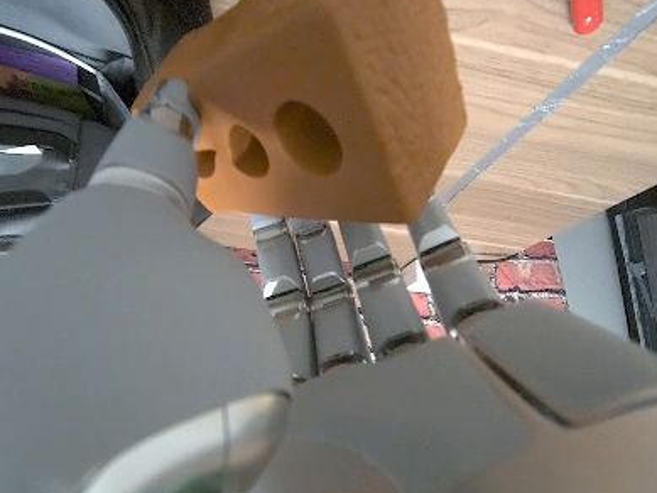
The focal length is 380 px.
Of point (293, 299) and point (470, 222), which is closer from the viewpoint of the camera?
point (293, 299)

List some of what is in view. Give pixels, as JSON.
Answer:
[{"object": "wedge", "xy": [331, 80]}]

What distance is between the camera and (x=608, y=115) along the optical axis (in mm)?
398

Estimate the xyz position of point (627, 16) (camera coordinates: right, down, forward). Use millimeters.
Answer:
(211, -150, 307)

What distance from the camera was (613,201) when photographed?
54.5 centimetres

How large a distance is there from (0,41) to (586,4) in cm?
39.7

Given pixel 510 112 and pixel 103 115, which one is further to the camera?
pixel 510 112

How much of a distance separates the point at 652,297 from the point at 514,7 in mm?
1919

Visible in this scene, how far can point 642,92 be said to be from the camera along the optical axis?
1.222ft

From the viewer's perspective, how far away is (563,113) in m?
0.396

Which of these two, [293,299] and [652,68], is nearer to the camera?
[293,299]

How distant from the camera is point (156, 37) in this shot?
184mm

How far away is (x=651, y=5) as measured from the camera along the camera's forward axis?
11.85 inches

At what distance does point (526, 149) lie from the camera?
0.448 m

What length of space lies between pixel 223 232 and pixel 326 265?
1.873 feet

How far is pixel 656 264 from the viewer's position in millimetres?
1753

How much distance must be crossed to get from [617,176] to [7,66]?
2.026 feet

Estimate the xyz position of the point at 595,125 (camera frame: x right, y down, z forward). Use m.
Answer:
(0.259, -0.107, 0.412)
